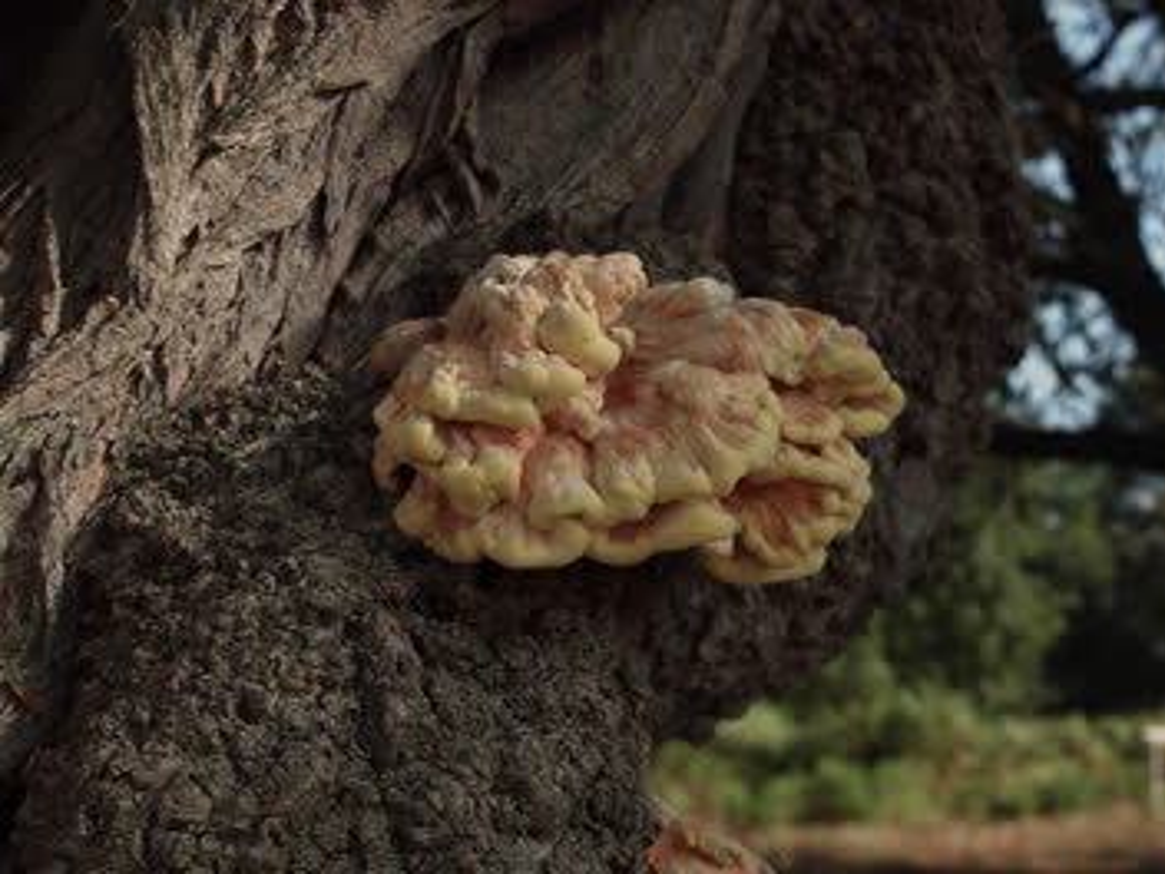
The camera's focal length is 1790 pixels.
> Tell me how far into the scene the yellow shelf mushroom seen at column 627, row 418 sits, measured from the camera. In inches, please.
Its depth is about 42.3in.
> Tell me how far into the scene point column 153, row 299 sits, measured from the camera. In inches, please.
Its depth is about 42.9in.
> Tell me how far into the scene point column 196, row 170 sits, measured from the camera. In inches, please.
Its depth is about 43.3in.
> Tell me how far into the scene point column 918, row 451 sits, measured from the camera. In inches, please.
Its depth is about 50.7in.
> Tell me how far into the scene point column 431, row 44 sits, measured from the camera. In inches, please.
Its depth is about 45.2in.
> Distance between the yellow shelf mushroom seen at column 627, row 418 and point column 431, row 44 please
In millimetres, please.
Around 283mm.
